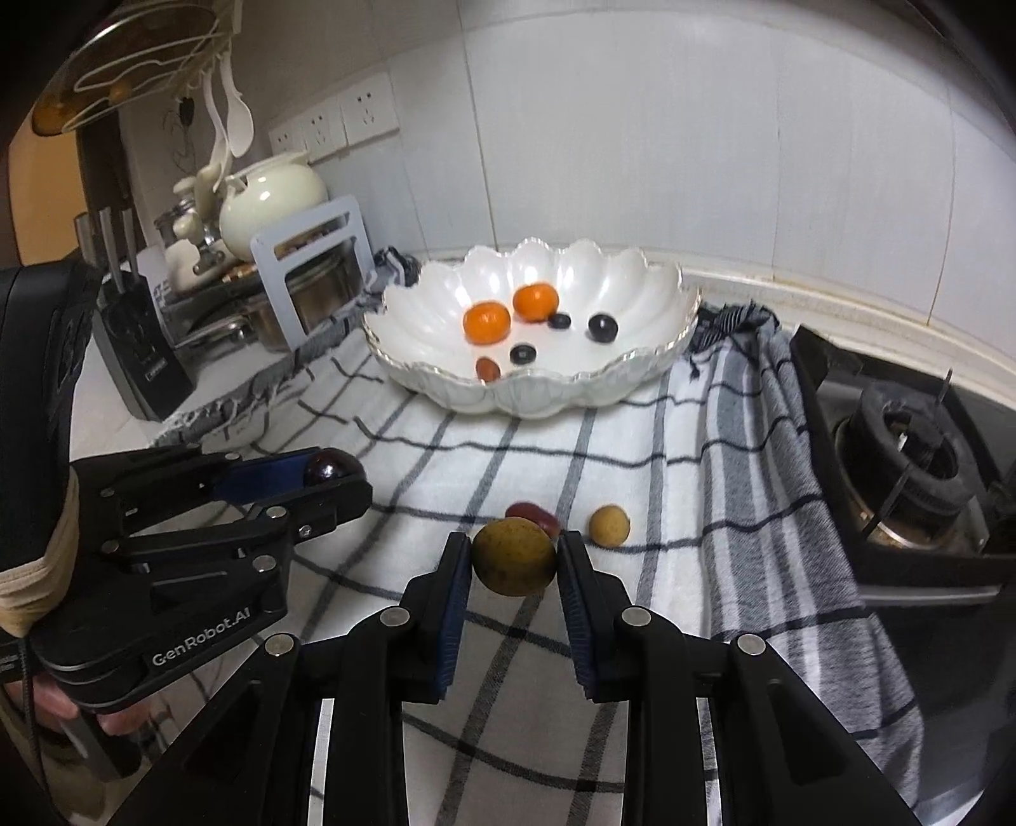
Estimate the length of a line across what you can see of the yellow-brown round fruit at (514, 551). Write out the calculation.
Real size ≈ 2.5 cm
Opposite edges: (514, 517), (514, 596)
Size in pixels = 596 - 517 = 79 px
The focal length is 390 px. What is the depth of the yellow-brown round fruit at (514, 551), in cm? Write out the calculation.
Depth = focal length * real size / size in pixels = 390 * 2.5 / 79 = 12.3 cm
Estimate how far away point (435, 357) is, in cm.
35.0
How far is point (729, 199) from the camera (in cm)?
31.4
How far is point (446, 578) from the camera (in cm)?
9.5
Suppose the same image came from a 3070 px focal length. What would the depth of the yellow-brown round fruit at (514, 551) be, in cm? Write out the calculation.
Depth = focal length * real size / size in pixels = 3070 * 2.5 / 79 = 97.2 cm
